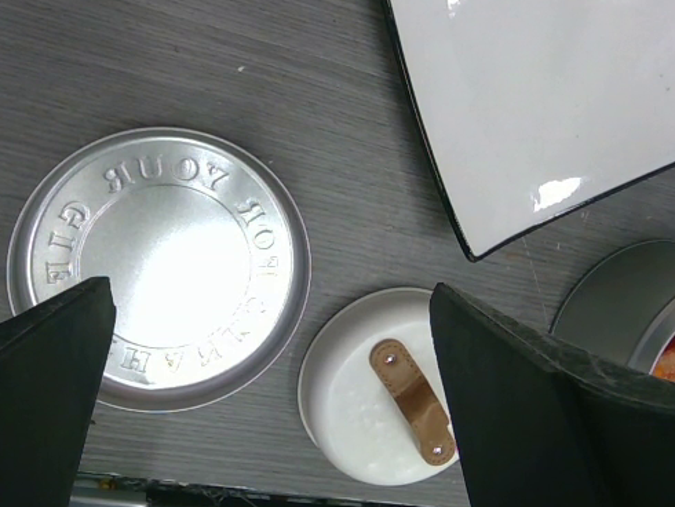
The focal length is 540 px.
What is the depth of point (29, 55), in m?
0.229
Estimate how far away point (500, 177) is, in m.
0.269
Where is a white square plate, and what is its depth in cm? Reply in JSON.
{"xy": [555, 19], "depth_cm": 26.6}
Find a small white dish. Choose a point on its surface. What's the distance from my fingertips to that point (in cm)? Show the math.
Where the fingertips would meet: at (270, 291), depth: about 14.9 cm
Small white dish: at (350, 414), depth: about 27.3 cm
Ahead = object depth - fingertip depth = 27.3 - 14.9 = 12.4 cm
Right of the fingertips: about 3.9 cm
Down from the fingertips: about 7.6 cm
Total distance = sqrt(ahead^2 + right^2 + down^2) = sqrt(12.4^2 + 3.9^2 + 7.6^2) = 15.1 cm
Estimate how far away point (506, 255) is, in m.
0.301
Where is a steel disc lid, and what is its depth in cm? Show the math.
Location: (172, 212)
Edge pixels: (64, 162), (266, 367)
Size in pixels = sqrt((266 - 64)^2 + (367 - 162)^2) = 288 px
True size: about 14.2 cm
Depth = focal length * true size / size in pixels = 540 * 14.2 / 288 = 26.6 cm
